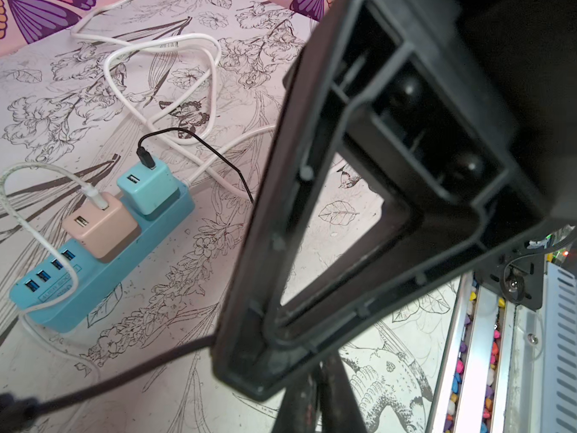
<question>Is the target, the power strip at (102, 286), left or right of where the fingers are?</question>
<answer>Left.</answer>
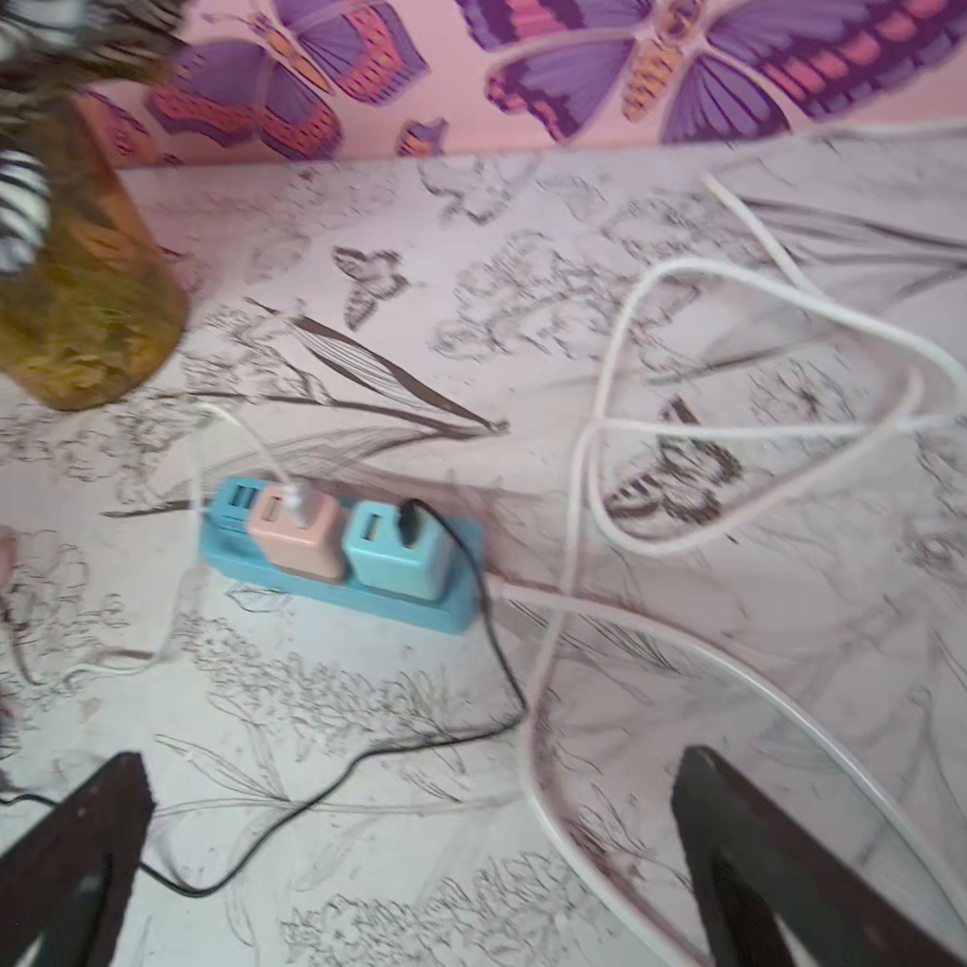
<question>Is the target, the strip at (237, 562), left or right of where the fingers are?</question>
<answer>Left.</answer>
